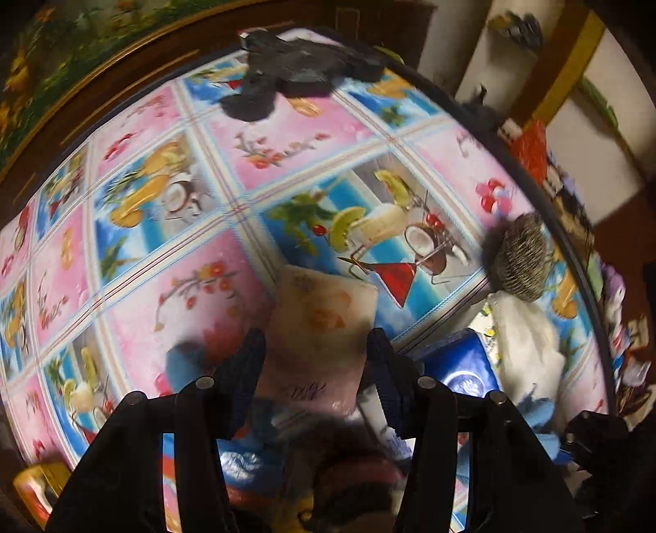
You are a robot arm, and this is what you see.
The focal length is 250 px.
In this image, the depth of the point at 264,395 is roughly 0.120 meters.
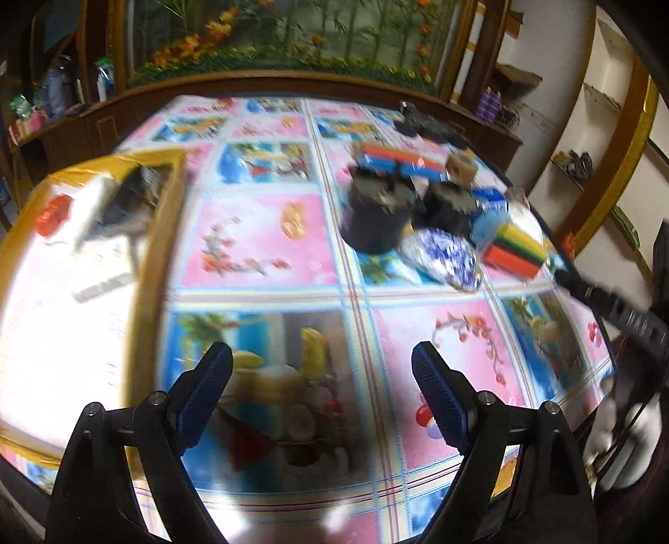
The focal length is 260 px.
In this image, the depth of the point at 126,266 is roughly 0.160 meters.
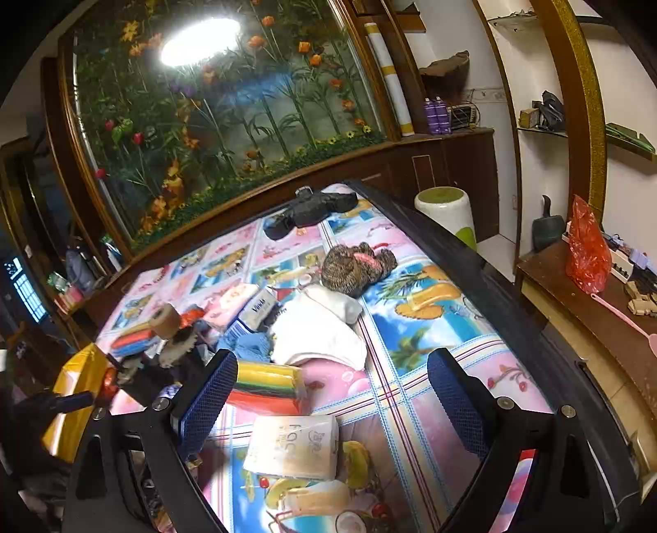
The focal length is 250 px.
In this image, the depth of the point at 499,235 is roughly 1.451 meters.
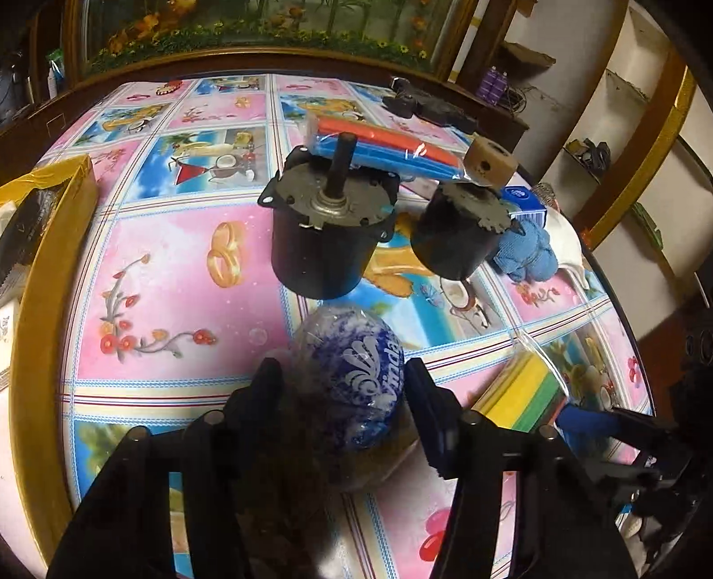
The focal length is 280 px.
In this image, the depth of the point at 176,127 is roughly 0.232 meters.
